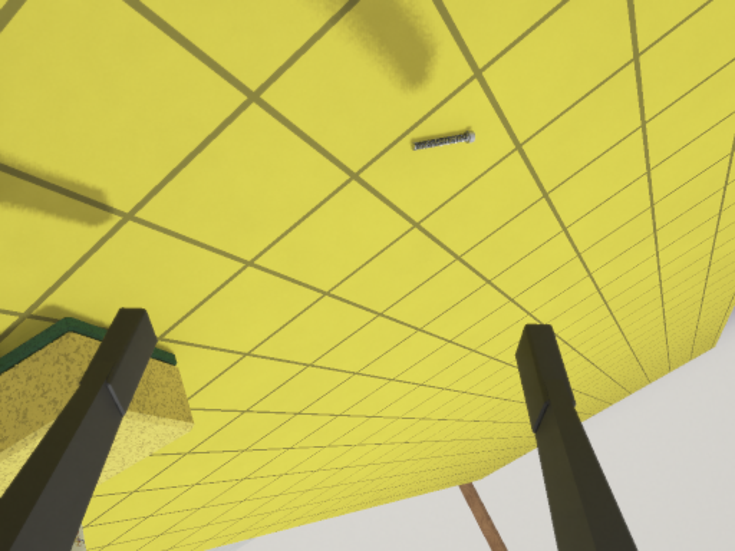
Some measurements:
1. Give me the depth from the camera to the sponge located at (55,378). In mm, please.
Approximately 179 millimetres
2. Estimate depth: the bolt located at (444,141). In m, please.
Approximately 0.196 metres
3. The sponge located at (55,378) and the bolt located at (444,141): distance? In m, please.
Approximately 0.161 metres
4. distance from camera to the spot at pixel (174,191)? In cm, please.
Approximately 16.4 centimetres
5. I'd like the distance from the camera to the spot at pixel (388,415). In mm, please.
Approximately 497 millimetres
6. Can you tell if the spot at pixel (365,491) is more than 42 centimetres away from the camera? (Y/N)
Y
